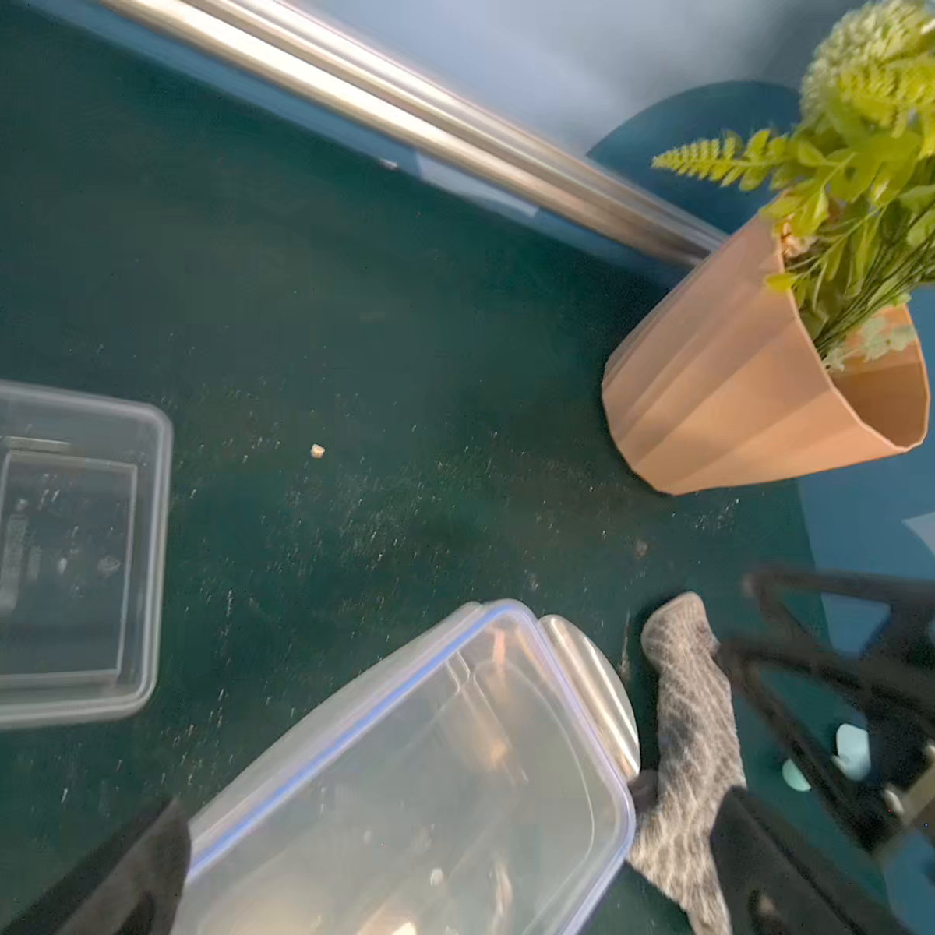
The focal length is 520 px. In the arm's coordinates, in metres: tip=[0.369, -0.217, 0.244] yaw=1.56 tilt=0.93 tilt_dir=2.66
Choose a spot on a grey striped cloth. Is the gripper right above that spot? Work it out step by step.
Grey striped cloth: pixel (688, 729)
Spot straight below the gripper: (232, 727)
Gap right in the image ≈ 0.305 m
Gap up in the image ≈ -0.011 m
Image right, in the arm's axes = (cos(yaw), sin(yaw)) = (cos(1.56), sin(1.56)) = (0.011, 1.000)
Image up, in the arm's axes = (-sin(yaw), cos(yaw)) = (-1.000, 0.011)
Move = gap right · image right + gap up · image up = 0.305 · (0.011, 1.000) + (-0.011) · (-1.000, 0.011) = (0.014, 0.305) m
Goal = tip + move = (0.369, -0.217) + (0.014, 0.305) = (0.383, 0.088) m
Length of the move = √(0.014² + 0.305²) = 0.305 m
Lined up (within 0.02 m)? 0.305 ≥ 0.02, so no
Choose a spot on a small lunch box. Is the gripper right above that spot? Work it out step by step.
Small lunch box: pixel (34, 559)
Spot straight below the gripper: (232, 727)
Gap right in the image ≈ -0.100 m
Gap up in the image ≈ 0.074 m
Image right, in the arm's axes = (cos(yaw), sin(yaw)) = (cos(1.56), sin(1.56)) = (0.011, 1.000)
Image up, in the arm's axes = (-sin(yaw), cos(yaw)) = (-1.000, 0.011)
Move = gap right · image right + gap up · image up = -0.100 · (0.011, 1.000) + 0.074 · (-1.000, 0.011) = (-0.075, -0.099) m
Goal = tip + move = (0.369, -0.217) + (-0.075, -0.099) = (0.294, -0.316) m
Length of the move = √((-0.075)² + (-0.099)²) = 0.124 m
Lined up (within 0.02 m)? 0.124 ≥ 0.02, so no
